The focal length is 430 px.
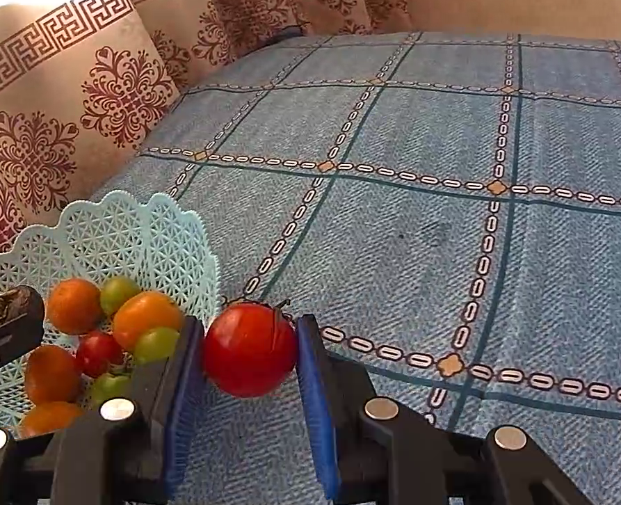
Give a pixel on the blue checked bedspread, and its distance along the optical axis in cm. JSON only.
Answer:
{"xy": [565, 259], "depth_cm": 21.5}

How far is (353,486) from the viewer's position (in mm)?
69

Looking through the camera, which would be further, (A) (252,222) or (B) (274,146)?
(B) (274,146)

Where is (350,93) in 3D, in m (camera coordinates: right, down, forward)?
(0.040, -0.147, 0.383)

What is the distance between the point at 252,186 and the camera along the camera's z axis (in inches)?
12.96

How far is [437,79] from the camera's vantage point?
37.1cm

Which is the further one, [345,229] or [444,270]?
[345,229]

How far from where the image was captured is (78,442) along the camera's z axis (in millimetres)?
64

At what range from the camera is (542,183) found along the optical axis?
25.2 centimetres

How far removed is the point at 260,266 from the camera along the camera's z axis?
0.887 ft

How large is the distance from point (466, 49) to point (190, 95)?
0.33m

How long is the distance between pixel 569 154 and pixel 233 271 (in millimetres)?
250

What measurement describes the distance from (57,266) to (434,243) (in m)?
0.26

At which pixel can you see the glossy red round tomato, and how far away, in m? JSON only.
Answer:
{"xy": [250, 350], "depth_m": 0.112}

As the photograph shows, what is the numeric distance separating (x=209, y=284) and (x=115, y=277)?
86mm

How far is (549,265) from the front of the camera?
0.709ft

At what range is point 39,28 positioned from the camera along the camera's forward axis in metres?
0.36

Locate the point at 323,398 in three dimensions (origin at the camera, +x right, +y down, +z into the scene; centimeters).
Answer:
(0.3, 3.1, 8.8)

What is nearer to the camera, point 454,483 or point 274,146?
point 454,483
